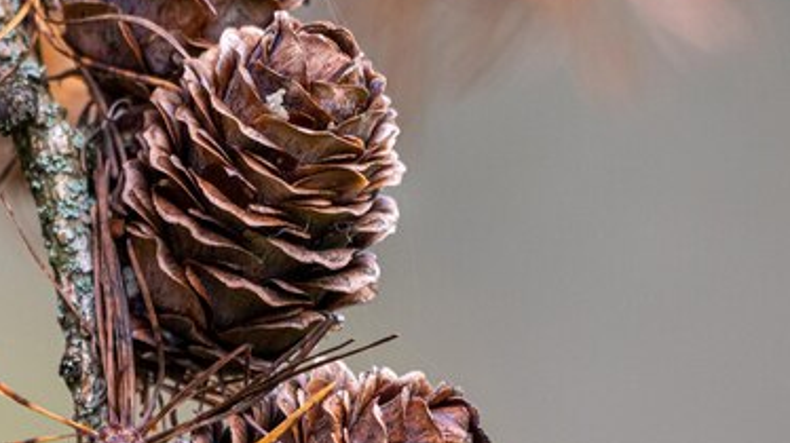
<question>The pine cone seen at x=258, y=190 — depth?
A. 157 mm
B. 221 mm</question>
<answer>B</answer>
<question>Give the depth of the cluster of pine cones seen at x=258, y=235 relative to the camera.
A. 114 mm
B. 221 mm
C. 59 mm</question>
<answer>B</answer>
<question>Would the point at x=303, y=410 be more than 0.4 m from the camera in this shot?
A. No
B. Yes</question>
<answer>A</answer>
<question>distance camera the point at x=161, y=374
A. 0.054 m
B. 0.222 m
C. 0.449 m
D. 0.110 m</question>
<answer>B</answer>
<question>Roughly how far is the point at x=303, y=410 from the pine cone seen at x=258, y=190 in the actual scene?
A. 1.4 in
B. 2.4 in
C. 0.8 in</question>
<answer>C</answer>
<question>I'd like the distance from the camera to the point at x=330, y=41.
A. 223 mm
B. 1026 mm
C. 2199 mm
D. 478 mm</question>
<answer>A</answer>
